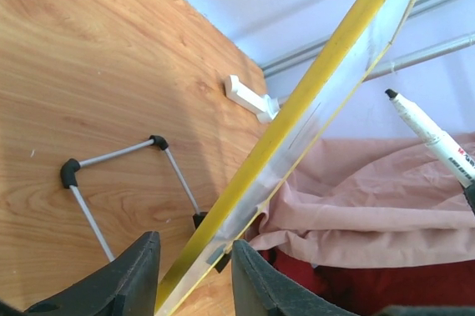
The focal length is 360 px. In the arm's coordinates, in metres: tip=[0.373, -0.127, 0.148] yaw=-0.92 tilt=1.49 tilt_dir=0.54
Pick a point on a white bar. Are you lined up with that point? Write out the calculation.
White bar: pixel (73, 188)
Going straight down, the gripper lands at: (194, 242)
Offset right in the image ~ 0.024 m (measured parallel to the ground, though from here the point appears left of the landing spot)
Offset up in the image ~ 0.090 m
Image right, in the arm's axes = (cos(yaw), sin(yaw)) = (cos(-0.92), sin(-0.92)) = (0.606, -0.796)
Image up, in the arm's axes = (-sin(yaw), cos(yaw)) = (0.796, 0.606)
Move = offset right * image right + offset up * image up = 0.024 * (0.606, -0.796) + 0.090 * (0.796, 0.606) = (0.086, 0.035) m
Goal = tip + move = (0.373, -0.127) + (0.086, 0.035) = (0.459, -0.092) m
Distance to move = sqrt(0.086**2 + 0.035**2) = 0.093 m
Lined up (within 0.02 m)? 0.093 >= 0.02, so no
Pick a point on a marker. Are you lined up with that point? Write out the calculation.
Marker: pixel (443, 146)
Going straight down, the gripper lands at: (194, 242)
Offset right in the image ~ 0.056 m
Offset up in the image ~ 0.045 m
Image right, in the arm's axes = (cos(yaw), sin(yaw)) = (cos(-0.92), sin(-0.92)) = (0.606, -0.796)
Image up, in the arm's axes = (-sin(yaw), cos(yaw)) = (0.796, 0.606)
Move = offset right * image right + offset up * image up = 0.056 * (0.606, -0.796) + 0.045 * (0.796, 0.606) = (0.070, -0.017) m
Goal = tip + move = (0.373, -0.127) + (0.070, -0.017) = (0.443, -0.144) m
Distance to move = sqrt(0.070**2 + (-0.017)**2) = 0.072 m
Lined up (within 0.02 m)? 0.072 >= 0.02, so no
